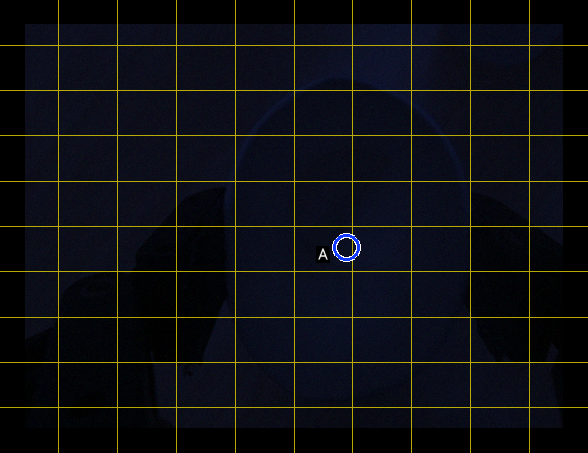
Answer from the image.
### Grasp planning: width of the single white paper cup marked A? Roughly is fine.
Best guess: 61 millimetres.

